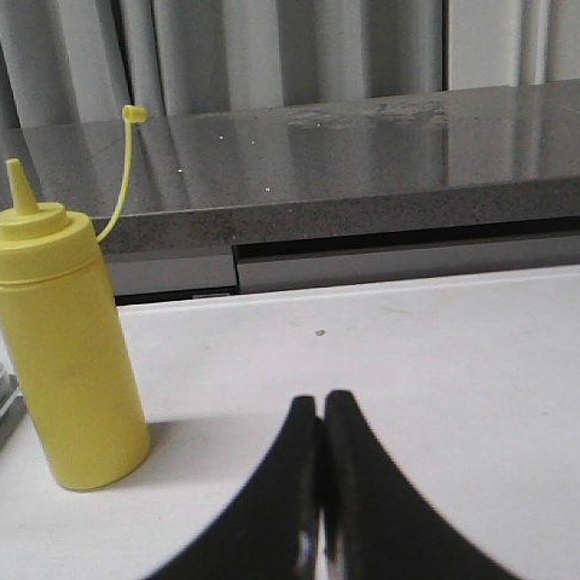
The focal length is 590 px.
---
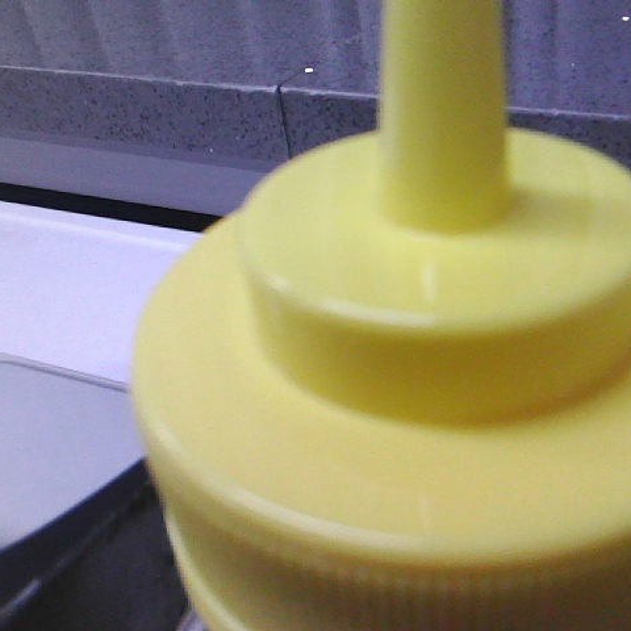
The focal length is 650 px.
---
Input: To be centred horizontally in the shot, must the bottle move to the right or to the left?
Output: left
